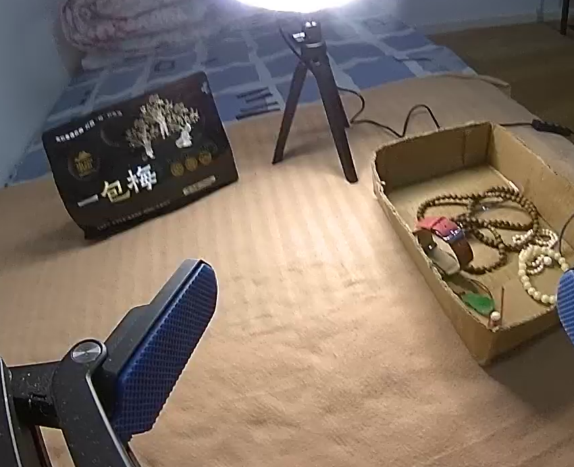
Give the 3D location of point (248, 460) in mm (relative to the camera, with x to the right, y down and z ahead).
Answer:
(-40, 185, 303)

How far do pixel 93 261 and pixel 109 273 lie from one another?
1.54 inches

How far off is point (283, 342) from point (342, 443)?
0.361 feet

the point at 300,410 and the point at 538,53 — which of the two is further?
the point at 538,53

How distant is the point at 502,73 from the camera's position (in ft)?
4.455

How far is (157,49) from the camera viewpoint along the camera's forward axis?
1122 millimetres

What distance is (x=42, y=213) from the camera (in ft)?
1.937

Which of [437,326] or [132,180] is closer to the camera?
[437,326]

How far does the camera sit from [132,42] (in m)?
1.093

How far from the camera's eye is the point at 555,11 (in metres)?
1.702

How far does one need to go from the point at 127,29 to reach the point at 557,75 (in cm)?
156.1

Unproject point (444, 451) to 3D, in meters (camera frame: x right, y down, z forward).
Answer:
(0.107, 0.174, 0.275)

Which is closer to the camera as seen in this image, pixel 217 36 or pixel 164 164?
pixel 164 164

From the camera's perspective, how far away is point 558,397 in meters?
0.273

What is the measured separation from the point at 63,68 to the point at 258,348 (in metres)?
1.119

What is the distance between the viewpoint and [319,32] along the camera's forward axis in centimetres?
46.3

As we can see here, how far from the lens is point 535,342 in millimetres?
314

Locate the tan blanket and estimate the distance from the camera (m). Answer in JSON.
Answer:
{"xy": [315, 330], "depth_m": 0.382}
